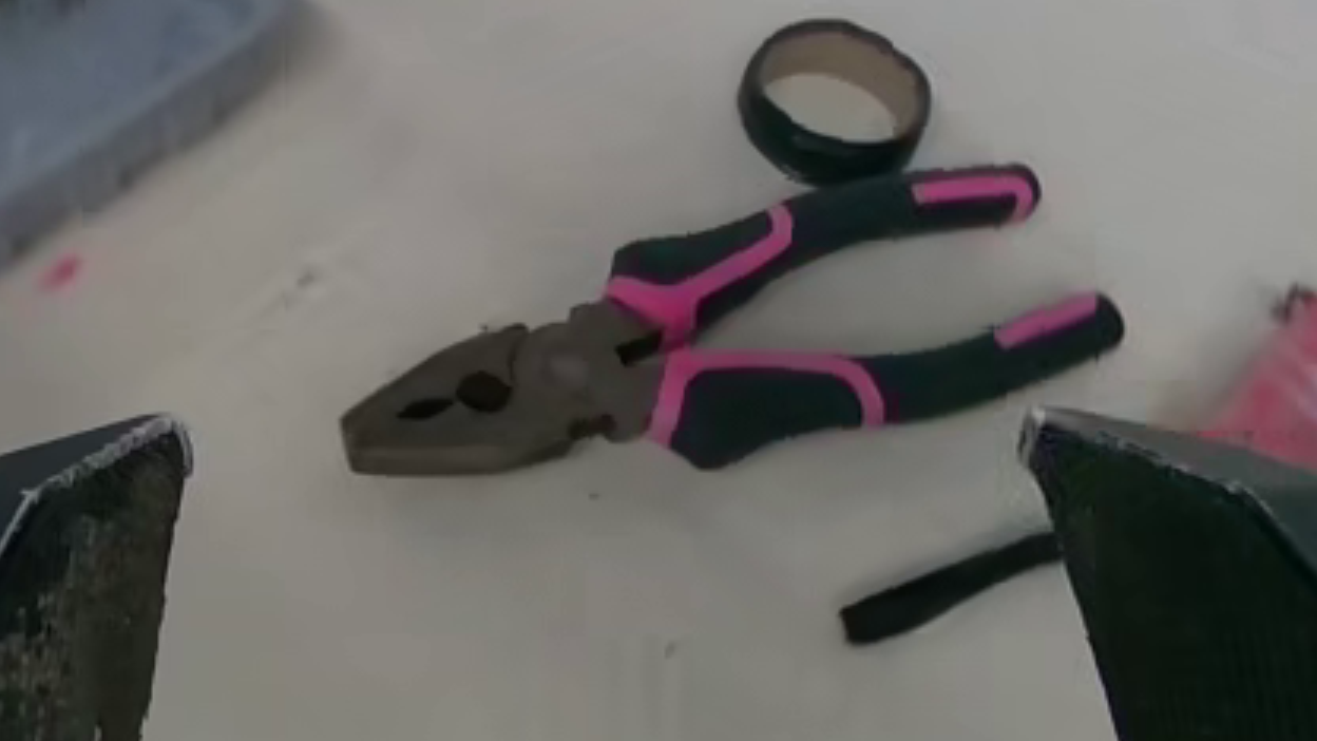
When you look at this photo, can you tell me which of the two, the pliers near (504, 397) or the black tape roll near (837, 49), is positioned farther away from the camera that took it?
the black tape roll
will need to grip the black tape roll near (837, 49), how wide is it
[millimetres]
42mm
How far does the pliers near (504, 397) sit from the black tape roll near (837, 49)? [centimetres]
13.1cm
